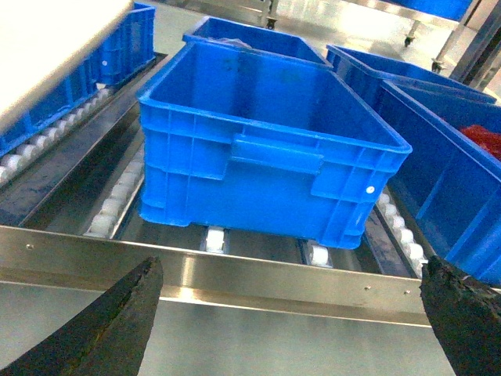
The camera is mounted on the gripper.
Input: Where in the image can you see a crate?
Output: (267, 150)
